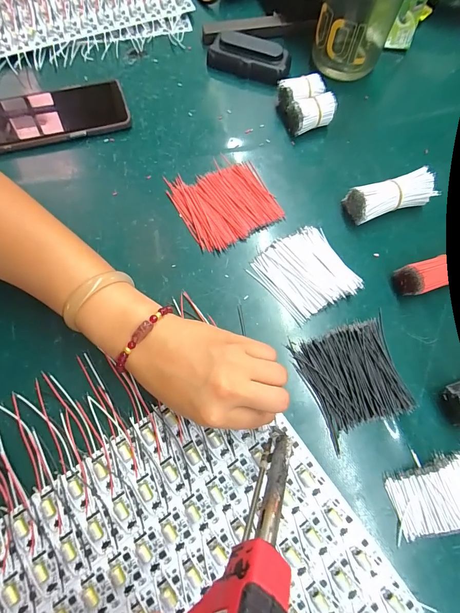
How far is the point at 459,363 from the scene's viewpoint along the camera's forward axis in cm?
30.9

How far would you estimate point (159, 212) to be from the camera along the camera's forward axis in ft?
1.14

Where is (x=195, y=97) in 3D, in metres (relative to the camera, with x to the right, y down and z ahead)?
(-0.044, -0.268, 0.406)

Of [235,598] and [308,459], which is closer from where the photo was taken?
[235,598]

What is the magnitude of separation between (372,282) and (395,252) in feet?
0.16

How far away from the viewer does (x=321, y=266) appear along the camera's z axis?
0.33 m

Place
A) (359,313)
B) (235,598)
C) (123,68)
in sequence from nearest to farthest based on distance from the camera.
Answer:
(235,598) → (359,313) → (123,68)

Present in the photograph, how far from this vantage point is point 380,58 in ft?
1.38

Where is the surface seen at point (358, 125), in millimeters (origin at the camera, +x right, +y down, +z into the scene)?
(161, -228, 398)

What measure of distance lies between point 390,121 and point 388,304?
25.0cm

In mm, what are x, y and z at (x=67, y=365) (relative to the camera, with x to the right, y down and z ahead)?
(-149, 54, 291)

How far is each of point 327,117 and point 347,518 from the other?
41.7cm

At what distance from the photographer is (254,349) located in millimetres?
240

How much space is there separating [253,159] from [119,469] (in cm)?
35.2

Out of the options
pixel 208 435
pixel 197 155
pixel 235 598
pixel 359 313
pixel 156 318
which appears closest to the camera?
pixel 235 598

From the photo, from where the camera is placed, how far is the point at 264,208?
0.35 m

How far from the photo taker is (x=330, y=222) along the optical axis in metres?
0.35

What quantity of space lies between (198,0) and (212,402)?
0.56 meters

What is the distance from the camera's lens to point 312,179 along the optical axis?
1.218ft

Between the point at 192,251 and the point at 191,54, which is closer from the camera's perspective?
the point at 192,251

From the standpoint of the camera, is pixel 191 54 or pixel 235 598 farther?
pixel 191 54

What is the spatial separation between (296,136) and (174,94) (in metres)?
0.17

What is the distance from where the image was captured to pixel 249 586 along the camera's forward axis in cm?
15.1
